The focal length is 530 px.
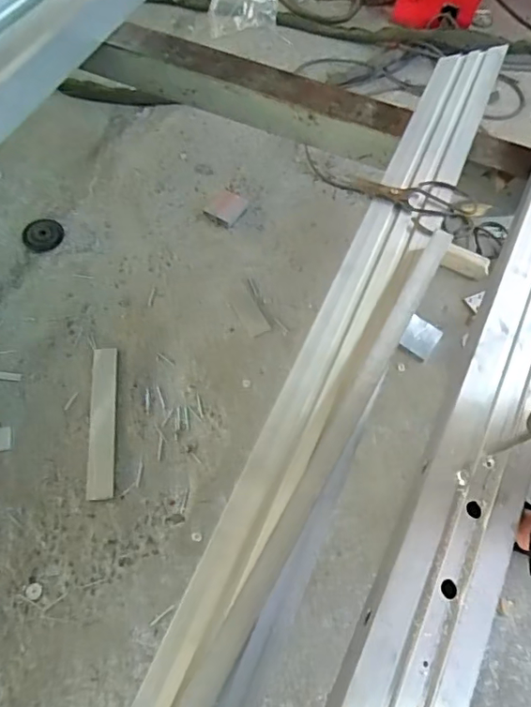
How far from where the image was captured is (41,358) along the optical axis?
117.1cm

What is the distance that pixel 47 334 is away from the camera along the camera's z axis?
1.20 metres

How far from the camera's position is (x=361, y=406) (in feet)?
1.86

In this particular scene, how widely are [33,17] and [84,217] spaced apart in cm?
49.1

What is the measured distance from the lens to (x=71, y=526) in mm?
1002

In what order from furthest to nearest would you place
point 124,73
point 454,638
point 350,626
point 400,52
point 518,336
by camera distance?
point 400,52 → point 124,73 → point 350,626 → point 518,336 → point 454,638

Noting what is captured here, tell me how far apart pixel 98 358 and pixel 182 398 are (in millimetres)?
209

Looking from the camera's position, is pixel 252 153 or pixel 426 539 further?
pixel 252 153

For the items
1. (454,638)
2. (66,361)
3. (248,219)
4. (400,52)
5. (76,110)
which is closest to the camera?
(454,638)

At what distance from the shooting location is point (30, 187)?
1.39 metres

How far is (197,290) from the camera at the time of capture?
1.25 metres

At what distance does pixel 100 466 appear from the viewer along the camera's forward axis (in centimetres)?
105.8

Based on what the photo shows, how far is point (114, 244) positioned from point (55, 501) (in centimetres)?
63.2

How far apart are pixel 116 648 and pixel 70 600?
11.9 cm

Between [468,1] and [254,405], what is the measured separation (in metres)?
1.56

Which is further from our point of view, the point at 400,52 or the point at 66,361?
the point at 400,52

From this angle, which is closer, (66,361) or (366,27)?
(66,361)

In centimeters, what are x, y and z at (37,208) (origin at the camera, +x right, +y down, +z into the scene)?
(-60.8, -38.7, 140.4)

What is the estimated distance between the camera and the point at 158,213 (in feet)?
4.46

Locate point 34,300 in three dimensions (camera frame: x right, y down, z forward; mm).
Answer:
(-552, -127, 1255)

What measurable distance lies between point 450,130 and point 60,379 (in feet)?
2.96

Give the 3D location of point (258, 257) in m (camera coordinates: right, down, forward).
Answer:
(-0.018, -0.240, 1.313)

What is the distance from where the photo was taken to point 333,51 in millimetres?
1729
